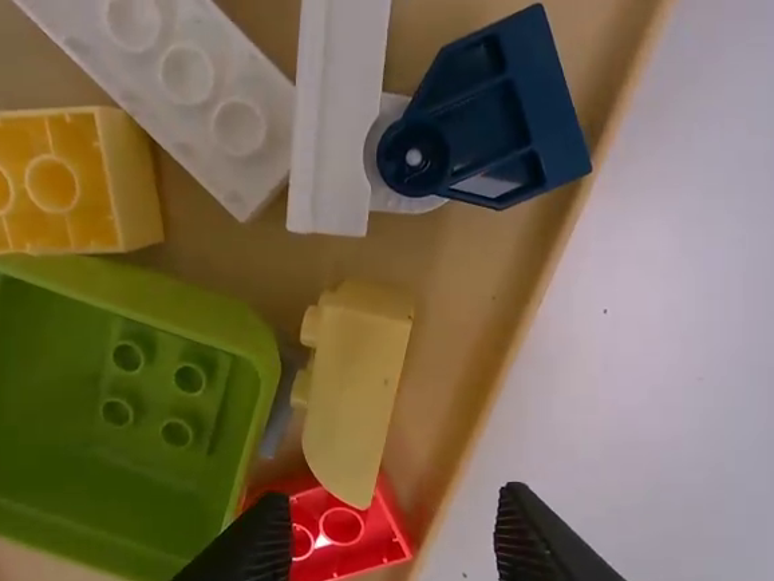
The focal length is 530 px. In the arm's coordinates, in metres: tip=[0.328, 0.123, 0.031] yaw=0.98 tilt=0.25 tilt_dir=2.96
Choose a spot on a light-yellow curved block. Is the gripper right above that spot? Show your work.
Light-yellow curved block: at (356, 380)
Going straight down, the gripper lands at: (415, 401)
Error right in the image ~ -0.011 m
Error up in the image ~ 0.017 m
Image right, in the arm's axes = (cos(yaw), sin(yaw)) = (cos(0.98), sin(0.98)) = (0.557, 0.830)
Image up, in the arm's axes = (-sin(yaw), cos(yaw)) = (-0.830, 0.557)
Move = error right * image right + error up * image up = -0.011 * (0.557, 0.830) + 0.017 * (-0.830, 0.557) = (-0.020, 0.000) m
Target = tip + move = (0.328, 0.123) + (-0.020, 0.000) = (0.308, 0.123) m
Length of the move = sqrt((-0.020)**2 + 0.000**2) = 0.02000 m
Lined up (within 0.02 m)? 0.02000 >= 0.02, so no
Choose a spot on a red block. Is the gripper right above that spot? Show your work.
Red block: at (343, 530)
Going straight down, the gripper lands at: (415, 401)
Error right in the image ~ -0.020 m
Error up in the image ~ -0.038 m
Image right, in the arm's axes = (cos(yaw), sin(yaw)) = (cos(0.98), sin(0.98)) = (0.557, 0.830)
Image up, in the arm's axes = (-sin(yaw), cos(yaw)) = (-0.830, 0.557)
Move = error right * image right + error up * image up = -0.020 * (0.557, 0.830) + (-0.038) * (-0.830, 0.557) = (0.020, -0.038) m
Target = tip + move = (0.328, 0.123) + (0.020, -0.038) = (0.348, 0.085) m
Length of the move = sqrt(0.020**2 + (-0.038)**2) = 0.043 m
Lined up (within 0.02 m)? 0.043 >= 0.02, so no
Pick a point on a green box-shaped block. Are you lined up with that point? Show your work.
Green box-shaped block: at (106, 403)
Going straight down, the gripper lands at: (415, 401)
Error right in the image ~ -0.078 m
Error up in the image ~ 0.005 m
Image right, in the arm's axes = (cos(yaw), sin(yaw)) = (cos(0.98), sin(0.98)) = (0.557, 0.830)
Image up, in the arm's axes = (-sin(yaw), cos(yaw)) = (-0.830, 0.557)
Move = error right * image right + error up * image up = -0.078 * (0.557, 0.830) + 0.005 * (-0.830, 0.557) = (-0.048, -0.062) m
Target = tip + move = (0.328, 0.123) + (-0.048, -0.062) = (0.280, 0.061) m
Length of the move = sqrt((-0.048)**2 + (-0.062)**2) = 0.078 m
Lined up (within 0.02 m)? 0.078 >= 0.02, so no
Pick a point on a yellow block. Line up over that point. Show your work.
Yellow block: at (54, 181)
Going straight down, the gripper lands at: (415, 401)
Error right in the image ~ -0.082 m
Error up in the image ~ 0.062 m
Image right, in the arm's axes = (cos(yaw), sin(yaw)) = (cos(0.98), sin(0.98)) = (0.557, 0.830)
Image up, in the arm's axes = (-sin(yaw), cos(yaw)) = (-0.830, 0.557)
Move = error right * image right + error up * image up = -0.082 * (0.557, 0.830) + 0.062 * (-0.830, 0.557) = (-0.097, -0.034) m
Target = tip + move = (0.328, 0.123) + (-0.097, -0.034) = (0.231, 0.089) m
Length of the move = sqrt((-0.097)**2 + (-0.034)**2) = 0.103 m
Already lined up (within 0.02 m)? 0.103 >= 0.02, so no
